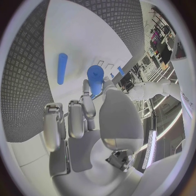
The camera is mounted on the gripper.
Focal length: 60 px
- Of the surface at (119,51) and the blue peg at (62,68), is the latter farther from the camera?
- No.
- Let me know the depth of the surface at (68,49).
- 2.8 inches.
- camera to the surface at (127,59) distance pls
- 9.8 inches.
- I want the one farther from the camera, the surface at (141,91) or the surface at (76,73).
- The surface at (141,91).
